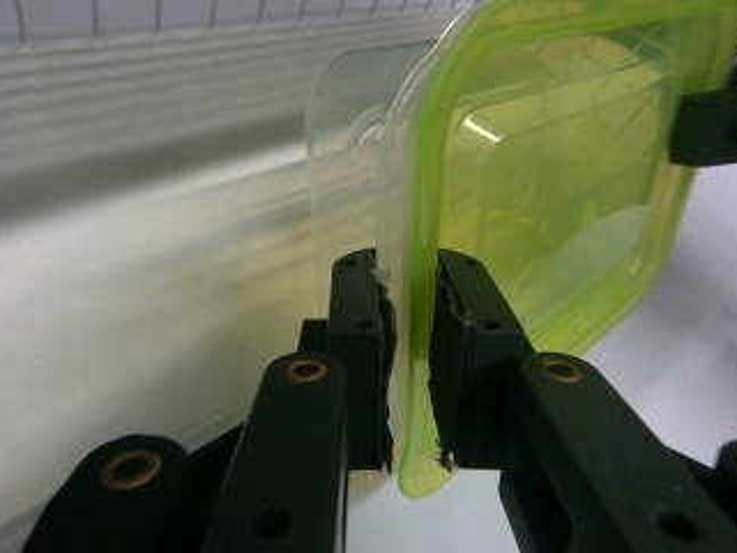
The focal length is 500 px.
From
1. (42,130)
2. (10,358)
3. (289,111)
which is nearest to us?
(10,358)

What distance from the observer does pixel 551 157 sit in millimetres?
176

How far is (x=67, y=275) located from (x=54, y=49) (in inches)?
4.01

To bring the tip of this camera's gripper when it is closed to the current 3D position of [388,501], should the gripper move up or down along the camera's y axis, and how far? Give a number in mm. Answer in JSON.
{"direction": "down", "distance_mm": 58}

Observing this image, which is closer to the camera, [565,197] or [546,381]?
[546,381]

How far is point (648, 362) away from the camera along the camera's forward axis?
8.70 inches

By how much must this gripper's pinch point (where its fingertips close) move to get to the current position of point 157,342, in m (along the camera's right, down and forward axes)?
(-0.065, 0.010, 0.021)

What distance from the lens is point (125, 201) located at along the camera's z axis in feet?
0.514

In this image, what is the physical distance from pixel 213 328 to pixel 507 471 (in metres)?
0.094

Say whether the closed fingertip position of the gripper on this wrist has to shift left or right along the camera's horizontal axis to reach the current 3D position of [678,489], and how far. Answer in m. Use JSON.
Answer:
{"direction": "right", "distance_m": 0.025}

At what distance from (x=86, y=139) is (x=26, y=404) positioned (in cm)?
9.2

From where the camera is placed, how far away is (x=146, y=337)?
0.442ft

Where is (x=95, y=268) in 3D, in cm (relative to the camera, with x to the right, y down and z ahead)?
(-7.8, -0.2, 14.0)

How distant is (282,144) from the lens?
0.197 meters

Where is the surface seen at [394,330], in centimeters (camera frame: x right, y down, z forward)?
(0.5, 1.0, 9.5)

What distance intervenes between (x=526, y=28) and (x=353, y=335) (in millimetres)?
77

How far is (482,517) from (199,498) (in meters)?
0.120

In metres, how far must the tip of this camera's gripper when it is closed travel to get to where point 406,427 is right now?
0.029

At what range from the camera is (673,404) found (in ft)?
0.695

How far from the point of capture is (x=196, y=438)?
126 millimetres

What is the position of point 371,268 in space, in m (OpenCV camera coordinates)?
(0.001, -0.002, 0.103)

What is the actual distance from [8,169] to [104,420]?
86 mm

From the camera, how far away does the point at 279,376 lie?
0.070 m

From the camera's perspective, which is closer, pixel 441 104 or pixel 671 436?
pixel 441 104

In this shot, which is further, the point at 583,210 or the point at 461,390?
the point at 583,210

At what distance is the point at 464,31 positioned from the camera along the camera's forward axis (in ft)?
0.299

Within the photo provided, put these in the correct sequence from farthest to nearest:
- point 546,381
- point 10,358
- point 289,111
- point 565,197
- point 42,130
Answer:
point 289,111
point 565,197
point 42,130
point 10,358
point 546,381
